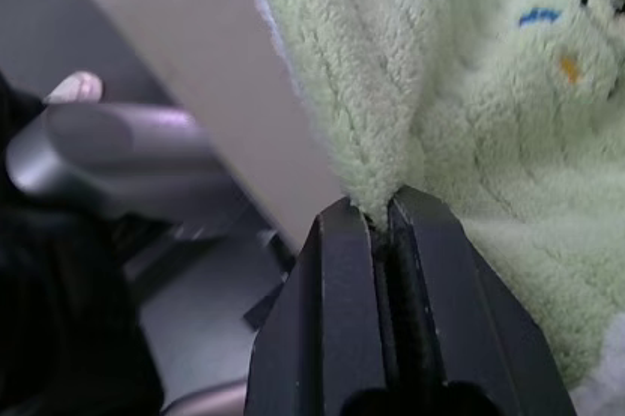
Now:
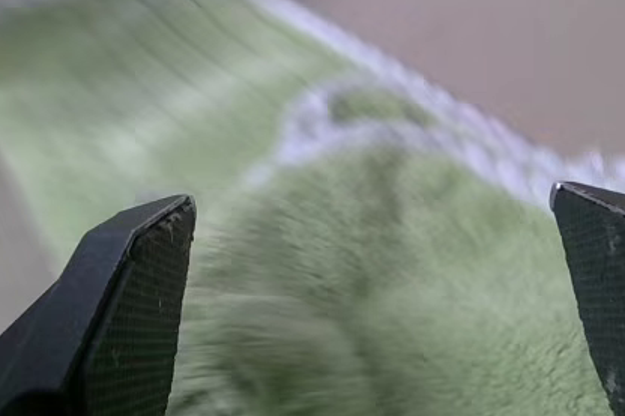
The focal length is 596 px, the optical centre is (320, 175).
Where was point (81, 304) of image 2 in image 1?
on the gripper
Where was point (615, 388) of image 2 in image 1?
on the gripper
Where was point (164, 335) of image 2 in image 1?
on the gripper
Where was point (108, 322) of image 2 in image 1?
on the gripper
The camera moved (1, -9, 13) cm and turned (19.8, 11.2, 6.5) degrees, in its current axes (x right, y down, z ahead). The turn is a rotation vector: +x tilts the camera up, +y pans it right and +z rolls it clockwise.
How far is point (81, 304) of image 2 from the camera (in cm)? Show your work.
Match in image 1: it moves with the camera, so can't triangulate
Depth by eye ≈ 6.5 cm
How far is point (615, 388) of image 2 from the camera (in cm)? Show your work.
Match in image 1: it moves with the camera, so can't triangulate
Depth by eye ≈ 8.2 cm
